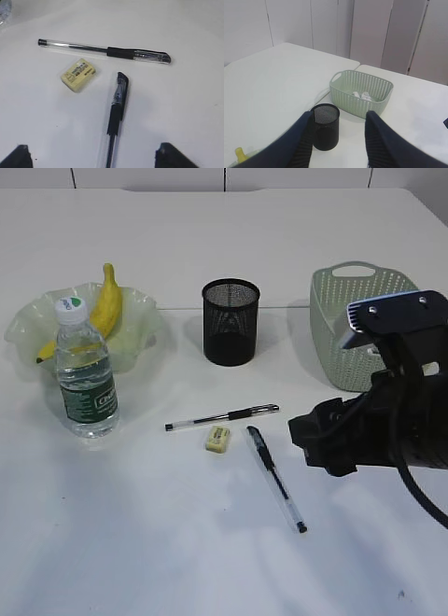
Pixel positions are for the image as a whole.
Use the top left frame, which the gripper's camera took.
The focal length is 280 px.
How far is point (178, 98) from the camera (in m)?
0.278
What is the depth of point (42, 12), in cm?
35.7
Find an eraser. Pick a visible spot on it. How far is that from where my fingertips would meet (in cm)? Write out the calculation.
Where the fingertips would meet: at (91, 152), depth: about 12.1 cm
Eraser: at (77, 75), depth: about 29.2 cm
Ahead = object depth - fingertip depth = 29.2 - 12.1 = 17.1 cm
Right of the fingertips: about -1.6 cm
Down from the fingertips: about -4.4 cm
Distance = sqrt(ahead^2 + right^2 + down^2) = sqrt(17.1^2 + (-1.6)^2 + (-4.4)^2) = 17.7 cm
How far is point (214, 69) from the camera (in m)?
0.288
